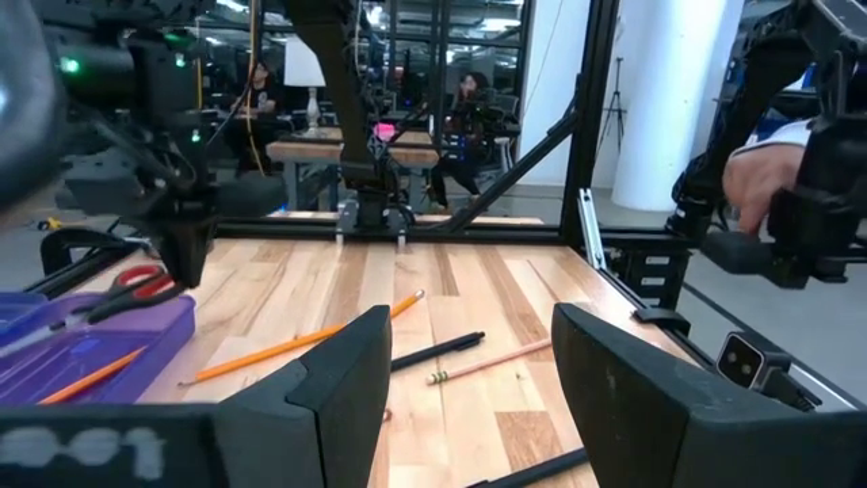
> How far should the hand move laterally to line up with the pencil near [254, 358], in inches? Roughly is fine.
left: 7
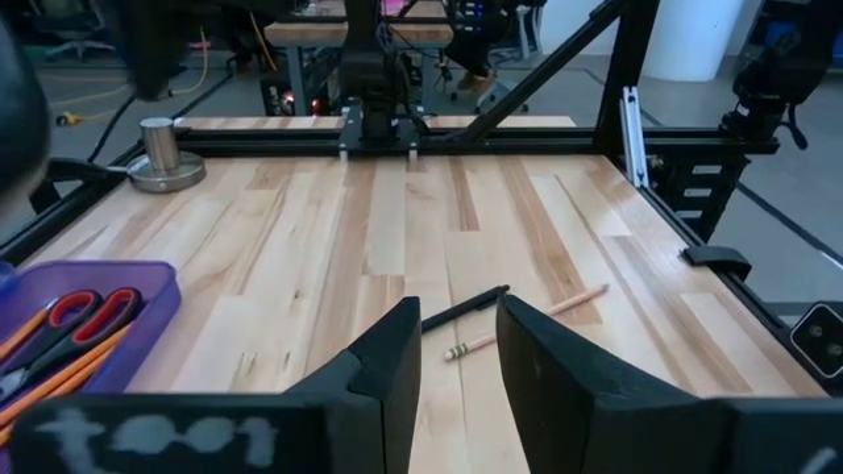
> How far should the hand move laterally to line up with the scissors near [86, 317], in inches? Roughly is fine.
left: 12
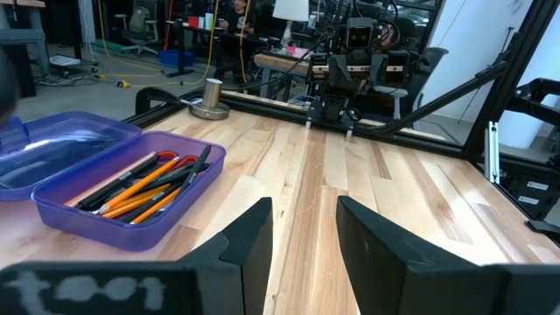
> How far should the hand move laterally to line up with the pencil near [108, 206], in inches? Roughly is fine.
left: 8
